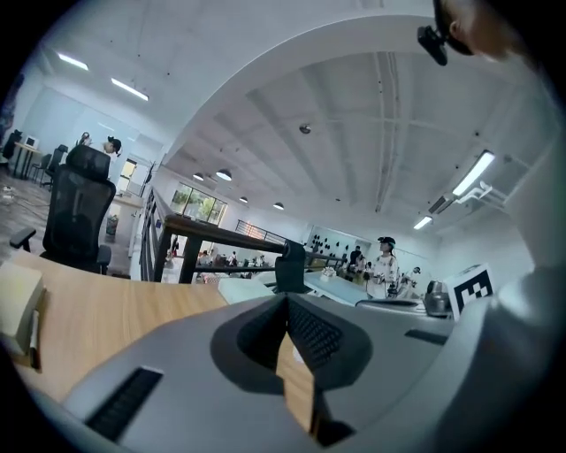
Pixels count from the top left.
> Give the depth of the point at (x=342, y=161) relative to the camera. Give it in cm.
339.5 centimeters
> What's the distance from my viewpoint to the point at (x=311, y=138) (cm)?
300.7 centimeters
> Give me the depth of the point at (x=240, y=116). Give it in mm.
2855 millimeters
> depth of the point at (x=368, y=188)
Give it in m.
4.077 meters
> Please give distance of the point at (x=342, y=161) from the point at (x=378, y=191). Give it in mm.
1476 millimeters
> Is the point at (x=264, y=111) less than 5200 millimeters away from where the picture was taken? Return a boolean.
True
